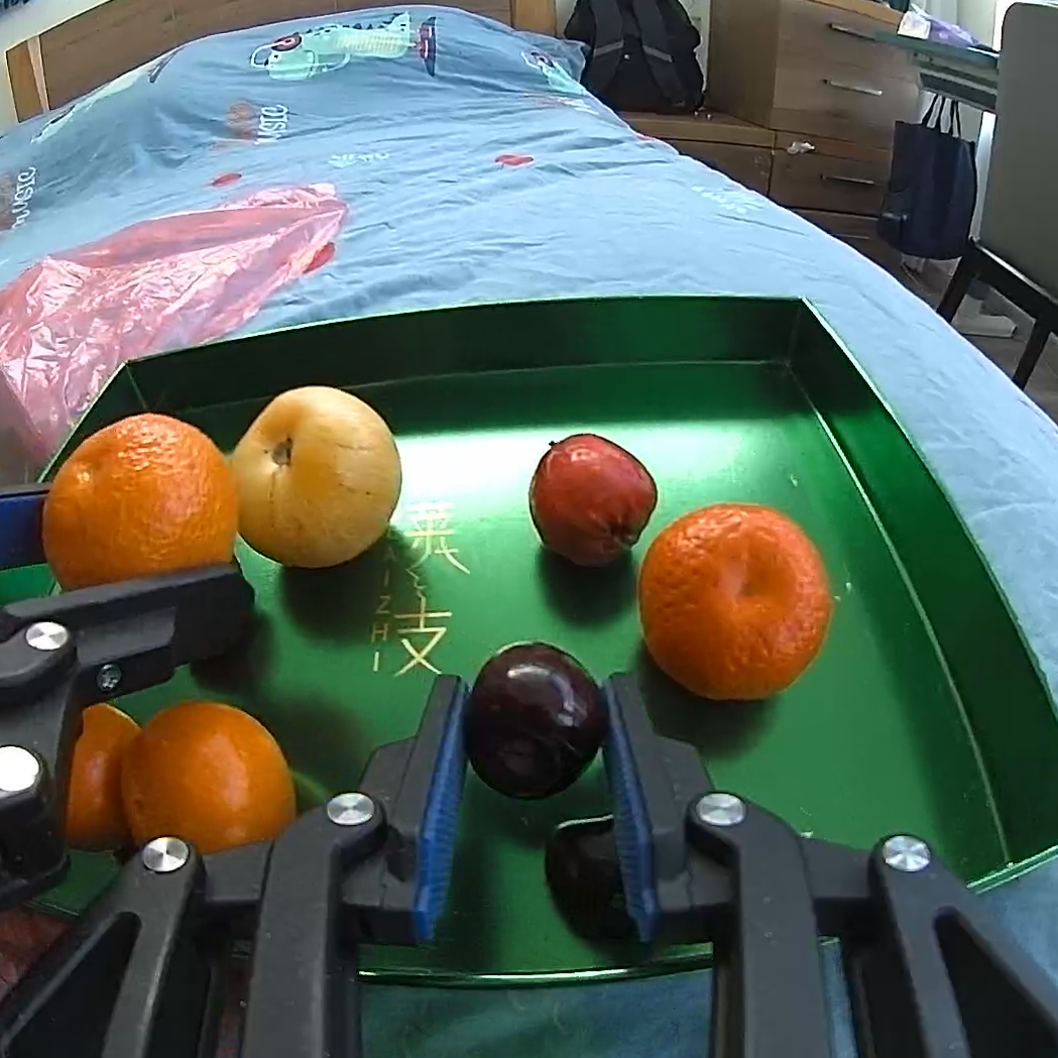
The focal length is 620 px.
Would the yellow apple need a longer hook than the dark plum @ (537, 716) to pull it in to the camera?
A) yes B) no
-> A
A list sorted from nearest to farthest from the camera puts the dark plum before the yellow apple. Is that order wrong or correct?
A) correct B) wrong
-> A
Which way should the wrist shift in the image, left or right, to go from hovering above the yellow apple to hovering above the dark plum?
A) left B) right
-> B
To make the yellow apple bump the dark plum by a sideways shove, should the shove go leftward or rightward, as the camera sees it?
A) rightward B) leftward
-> A
